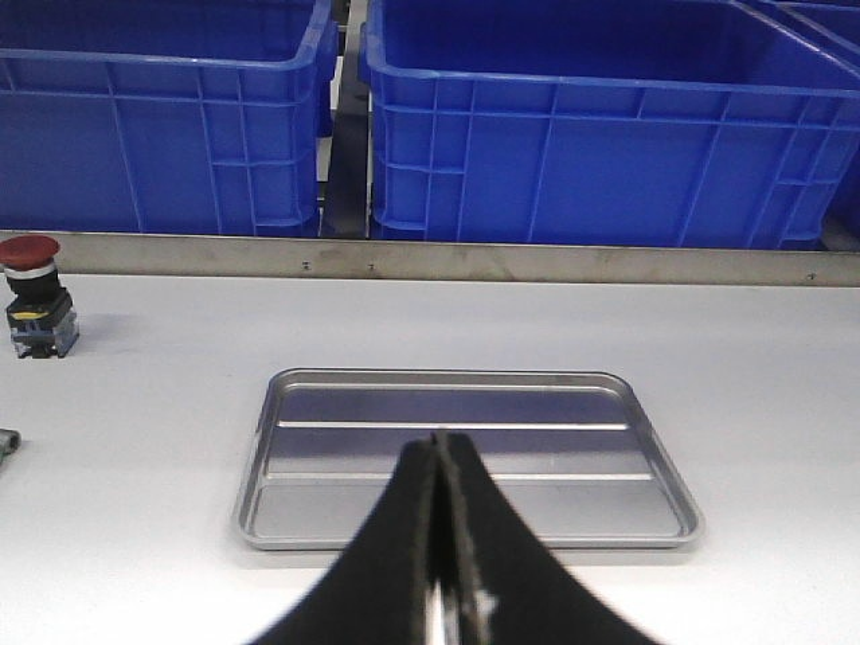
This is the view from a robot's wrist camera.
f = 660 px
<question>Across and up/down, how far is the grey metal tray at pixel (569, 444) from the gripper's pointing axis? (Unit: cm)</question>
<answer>right 8.0cm and down 14.4cm</answer>
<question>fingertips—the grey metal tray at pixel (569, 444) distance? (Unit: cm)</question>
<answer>29.5cm</answer>
